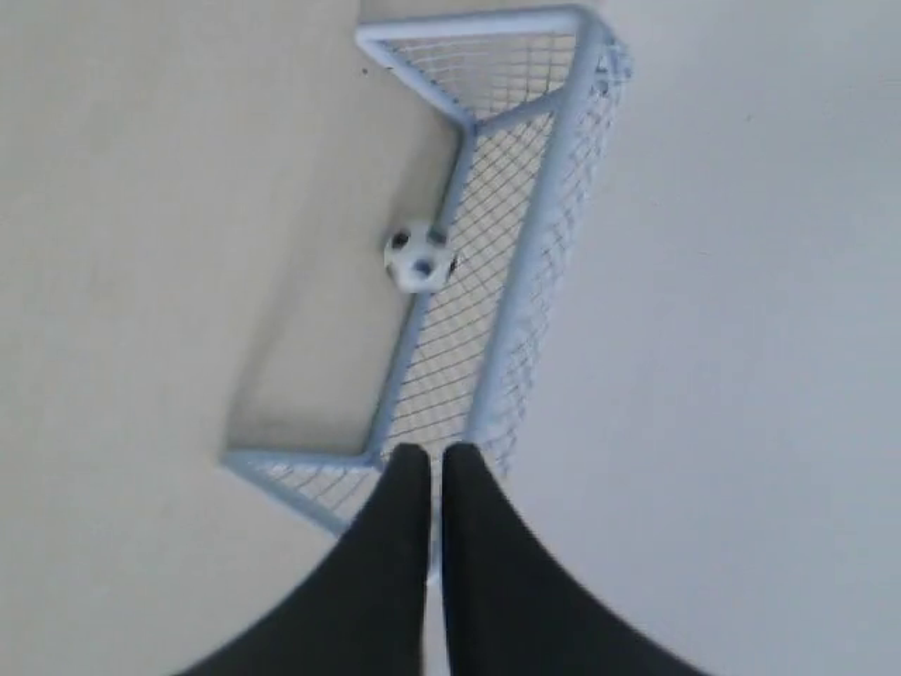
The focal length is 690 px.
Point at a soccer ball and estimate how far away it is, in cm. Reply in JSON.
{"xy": [420, 264], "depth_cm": 34.3}
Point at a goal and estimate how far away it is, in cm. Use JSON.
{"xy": [532, 133], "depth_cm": 36.9}
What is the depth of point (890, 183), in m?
0.307
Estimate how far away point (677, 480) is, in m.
0.333
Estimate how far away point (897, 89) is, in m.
0.316
